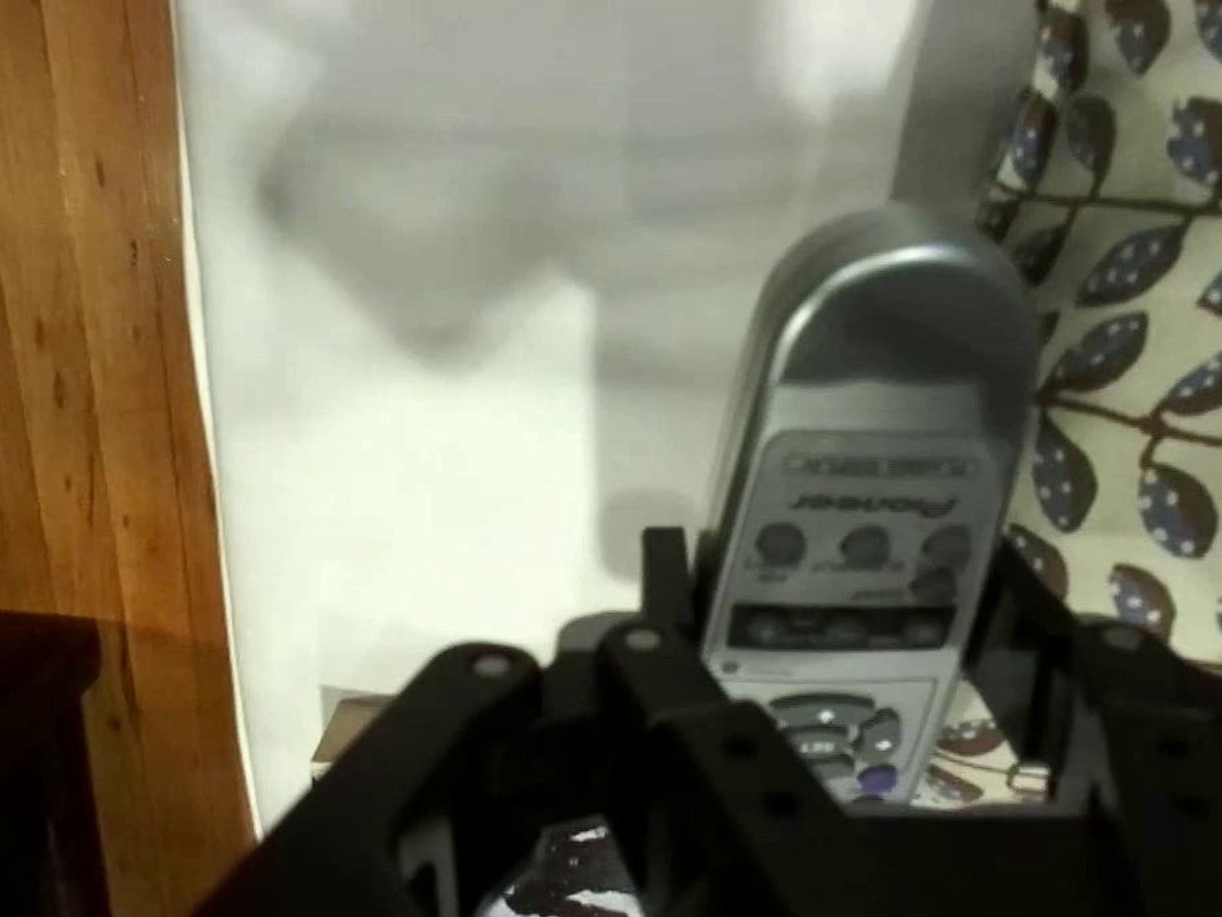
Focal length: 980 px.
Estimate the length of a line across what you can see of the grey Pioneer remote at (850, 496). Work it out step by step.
Physical size: about 4.3 cm
Endpoints: (721, 463), (997, 535)
Size in pixels = sqrt((997 - 721)^2 + (535 - 463)^2) = 285 px
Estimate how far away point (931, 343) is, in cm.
12.8
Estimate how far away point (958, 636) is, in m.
0.15
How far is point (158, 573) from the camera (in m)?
0.94
